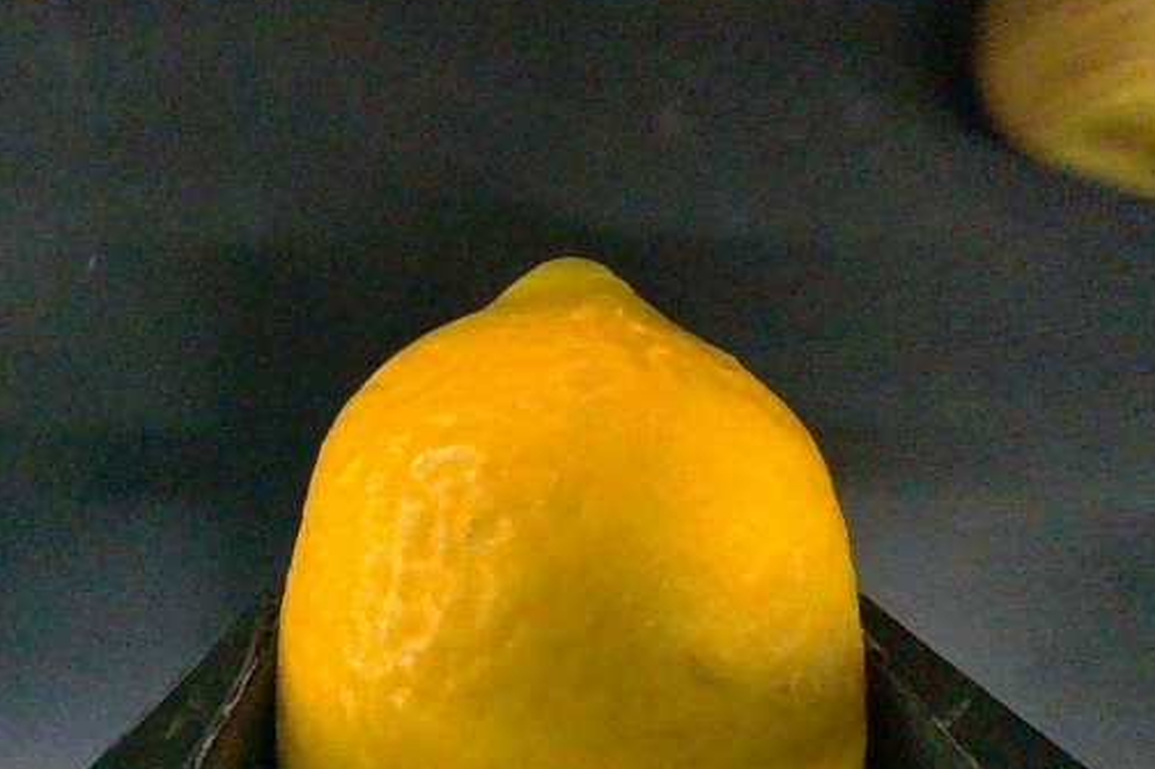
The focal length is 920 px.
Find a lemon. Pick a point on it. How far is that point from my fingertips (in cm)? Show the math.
Where the fingertips would meet: pixel (547, 625), depth ~ 10.0 cm
Lemon: pixel (566, 547), depth ~ 7.4 cm
Ahead = object depth - fingertip depth = 7.4 - 10.0 = -2.6 cm
Right of the fingertips ~ -0.1 cm
Down from the fingertips ~ -1.2 cm
Total distance = sqrt(ahead**2 + right**2 + down**2) = sqrt((-2.6)**2 + (-0.1)**2 + (-1.2)**2) = 2.9 cm
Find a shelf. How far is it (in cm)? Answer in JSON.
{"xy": [86, 131], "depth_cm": 15.1}
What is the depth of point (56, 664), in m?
0.15
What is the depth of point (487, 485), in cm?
7.6
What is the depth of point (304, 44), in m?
0.15
